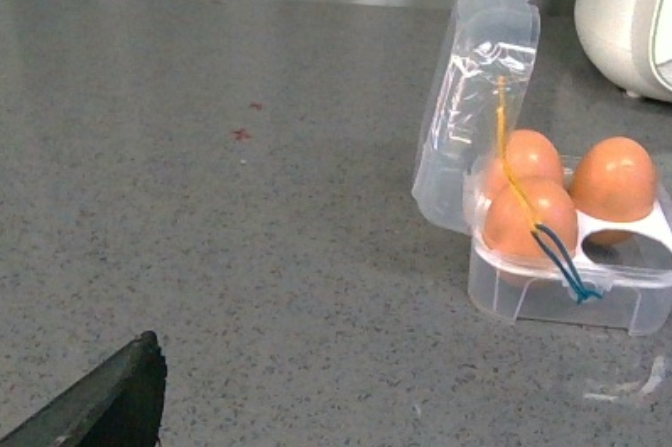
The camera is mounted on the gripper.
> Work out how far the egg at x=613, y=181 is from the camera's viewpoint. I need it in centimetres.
Around 33.0 centimetres
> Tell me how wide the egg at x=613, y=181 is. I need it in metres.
Around 0.041 metres
